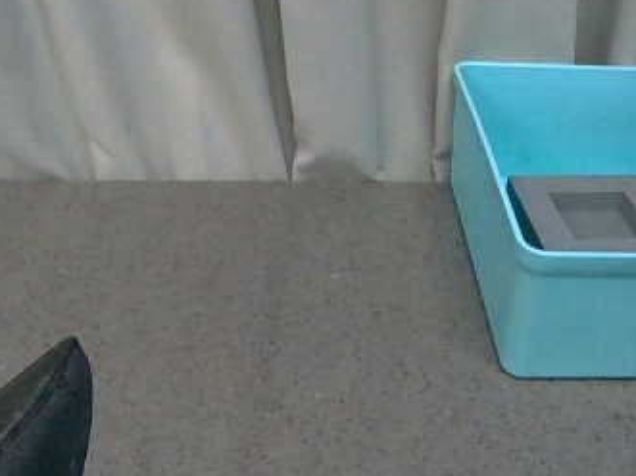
### Find the distance between the box at (571, 313) and the camera. I need it in centimeters.
42 centimetres

### How far should you strafe to line up with the box at (571, 313), in centimeters?
right 12 centimetres

